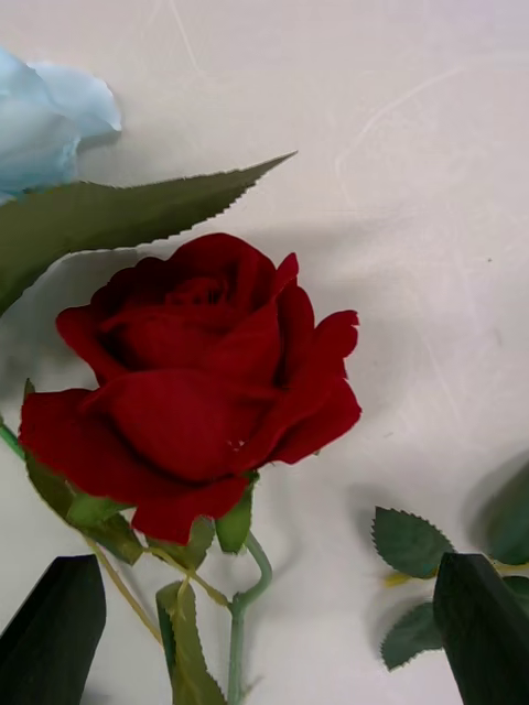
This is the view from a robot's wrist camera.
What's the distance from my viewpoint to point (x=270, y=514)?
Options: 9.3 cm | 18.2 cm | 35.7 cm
18.2 cm

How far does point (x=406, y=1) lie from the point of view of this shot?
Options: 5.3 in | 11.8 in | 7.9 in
5.3 in

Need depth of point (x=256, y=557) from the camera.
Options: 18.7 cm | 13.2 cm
18.7 cm

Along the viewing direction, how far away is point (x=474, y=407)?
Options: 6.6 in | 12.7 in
6.6 in

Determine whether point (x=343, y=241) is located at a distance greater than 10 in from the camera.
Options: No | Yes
No

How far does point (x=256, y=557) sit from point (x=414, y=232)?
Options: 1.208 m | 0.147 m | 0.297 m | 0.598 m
0.147 m

